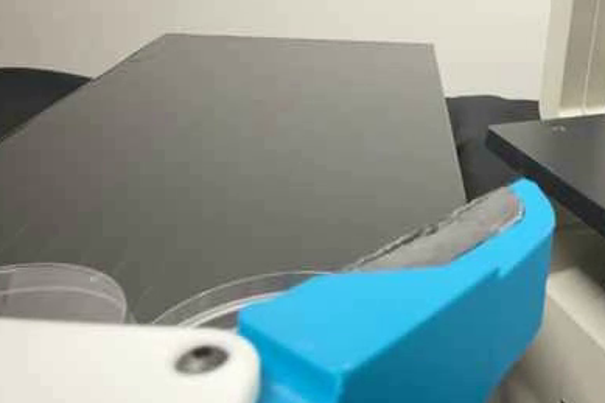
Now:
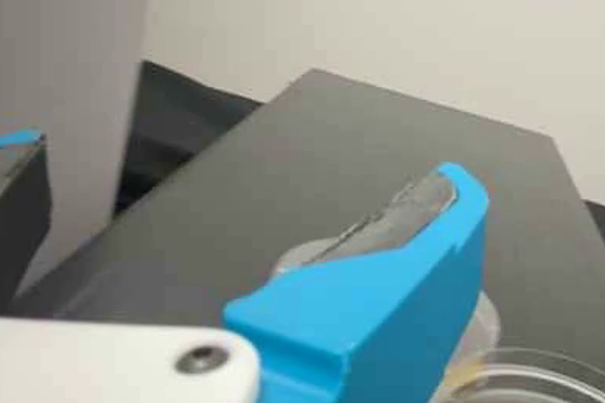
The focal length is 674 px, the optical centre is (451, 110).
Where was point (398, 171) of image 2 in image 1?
[230, 117]
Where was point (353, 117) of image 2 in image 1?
[196, 73]
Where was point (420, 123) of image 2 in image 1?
[277, 62]
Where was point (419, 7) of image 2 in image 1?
out of view
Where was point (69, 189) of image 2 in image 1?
out of view
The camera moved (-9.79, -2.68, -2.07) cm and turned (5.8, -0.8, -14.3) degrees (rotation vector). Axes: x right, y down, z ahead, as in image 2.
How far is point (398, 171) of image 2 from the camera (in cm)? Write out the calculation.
Same point in image 1: (230, 117)
Lens distortion: small
Corrected for the turn = (230, 117) rotated by (-5.8, 0.8, 14.3) degrees = (236, 131)
Disparity in x = 236 − 398 = -162 px
Pixels from centre = 236 − 451 = -215 px
Depth = (focal length × move right − pixels from centre × move ahead) ÷ disparity = (674 × (-9.79) − (-215) × (-2.07)) ÷ (-162) = (-6598.46 − 445.05) ÷ (-162) = -7043.51 ÷ (-162) = 43.5 cm
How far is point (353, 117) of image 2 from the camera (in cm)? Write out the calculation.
Same point in image 1: (196, 73)
Lens distortion: small
Corrected for the turn = (196, 73) rotated by (-5.8, 0.8, 14.3) degrees = (216, 81)
Disparity in x = 216 − 353 = -137 px
Pixels from centre = 216 − 451 = -235 px
Depth = (focal length × move right − pixels from centre × move ahead) ÷ disparity = (674 × (-9.79) − (-235) × (-2.07)) ÷ (-137) = (-6598.46 − 486.45) ÷ (-137) = -7084.91 ÷ (-137) = 51.7 cm
